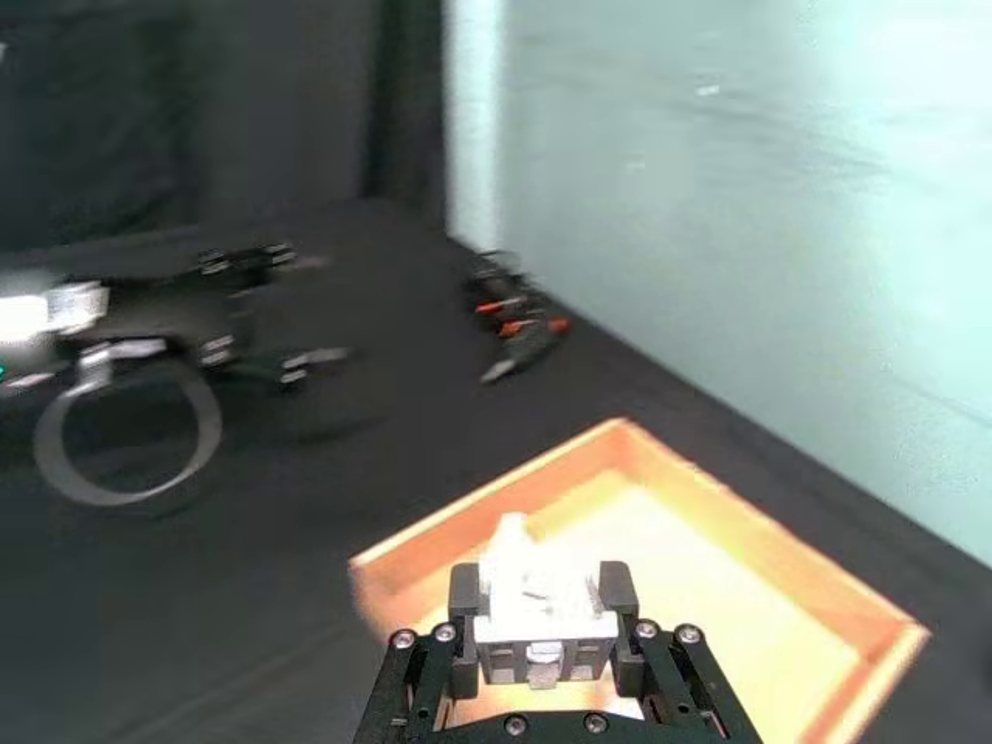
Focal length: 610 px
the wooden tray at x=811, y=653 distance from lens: 32.3 cm
